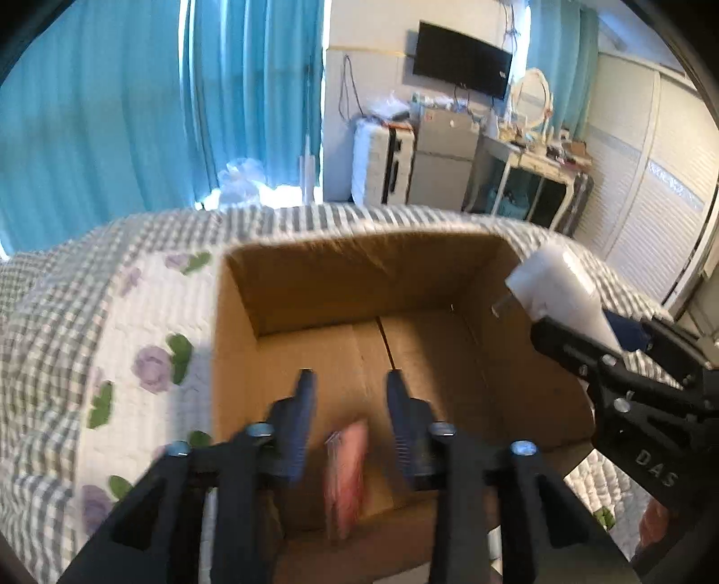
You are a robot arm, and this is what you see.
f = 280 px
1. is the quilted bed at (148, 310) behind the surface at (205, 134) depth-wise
no
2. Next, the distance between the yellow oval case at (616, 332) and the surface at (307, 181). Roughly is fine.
can't see any yellow oval case
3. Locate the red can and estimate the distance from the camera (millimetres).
red can not found
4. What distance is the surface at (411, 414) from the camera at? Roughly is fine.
87 millimeters
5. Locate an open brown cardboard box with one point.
(342, 288)
